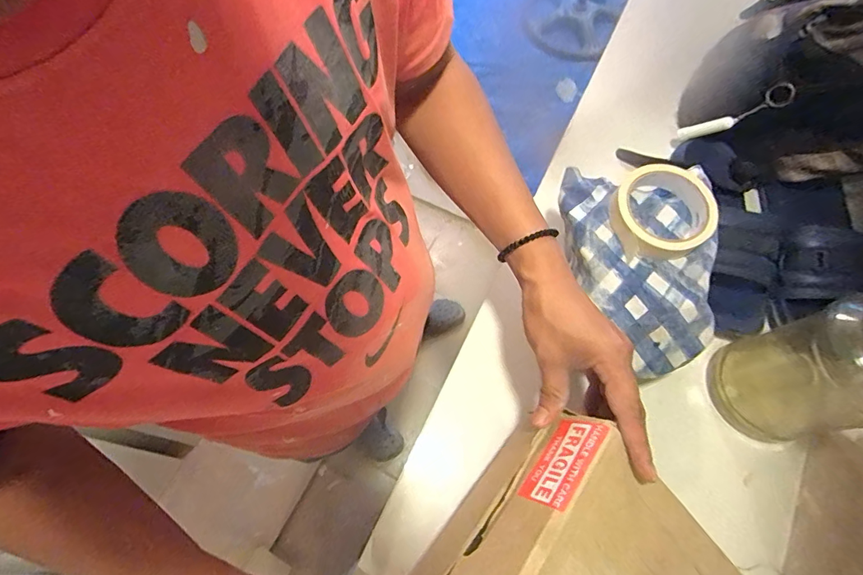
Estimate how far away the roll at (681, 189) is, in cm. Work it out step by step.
Edges: (610, 214), (719, 214)
Physical size ≈ 11.3 cm
Apparent size = 719 - 610 = 109 px
Focal length ≈ 430 px
Depth = focal length × physical size / apparent size = 430 × 11.3 / 109 = 44.6 cm
